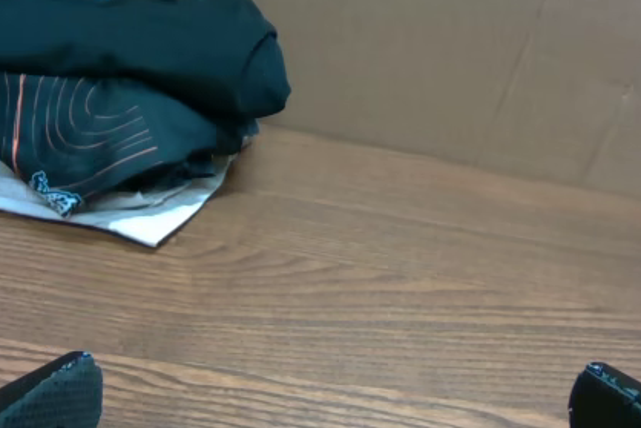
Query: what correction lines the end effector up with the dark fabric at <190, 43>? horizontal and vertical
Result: 4.5 inches to the left; 0.6 inches up.
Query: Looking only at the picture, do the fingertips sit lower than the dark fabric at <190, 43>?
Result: Yes.
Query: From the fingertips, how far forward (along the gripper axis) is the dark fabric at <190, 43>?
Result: 12.7 inches.
